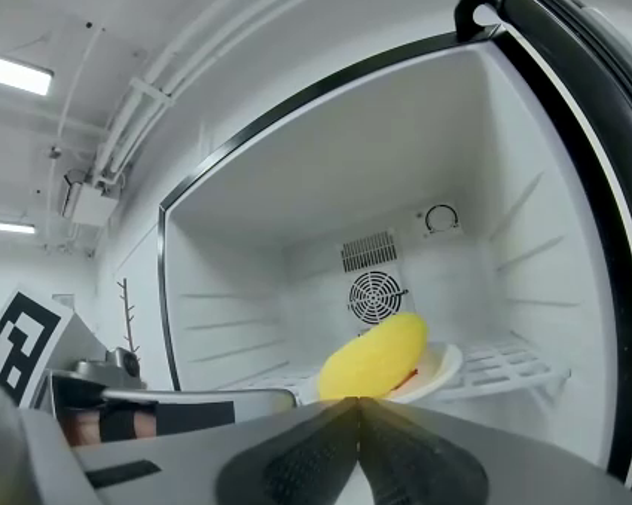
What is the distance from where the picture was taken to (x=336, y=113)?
17.8 cm

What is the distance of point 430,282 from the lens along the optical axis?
28.6 centimetres

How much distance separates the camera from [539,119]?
0.08m

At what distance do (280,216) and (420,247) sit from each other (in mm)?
208

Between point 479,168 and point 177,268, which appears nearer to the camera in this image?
point 479,168

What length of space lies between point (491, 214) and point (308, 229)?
0.893 feet

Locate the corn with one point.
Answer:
(376, 357)

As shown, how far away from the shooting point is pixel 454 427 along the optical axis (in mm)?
58

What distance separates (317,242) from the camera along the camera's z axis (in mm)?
395

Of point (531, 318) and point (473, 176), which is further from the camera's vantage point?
point (473, 176)

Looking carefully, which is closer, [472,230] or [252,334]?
[472,230]

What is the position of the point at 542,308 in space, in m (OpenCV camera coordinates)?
(0.174, 0.038, 0.117)

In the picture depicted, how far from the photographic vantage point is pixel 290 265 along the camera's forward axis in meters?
0.42

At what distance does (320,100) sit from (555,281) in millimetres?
219

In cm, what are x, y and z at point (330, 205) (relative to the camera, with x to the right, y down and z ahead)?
(2.0, -6.7, 32.4)

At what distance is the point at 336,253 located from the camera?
37.2 cm

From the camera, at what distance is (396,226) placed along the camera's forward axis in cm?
32.6

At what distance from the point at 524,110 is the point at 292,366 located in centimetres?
43.3
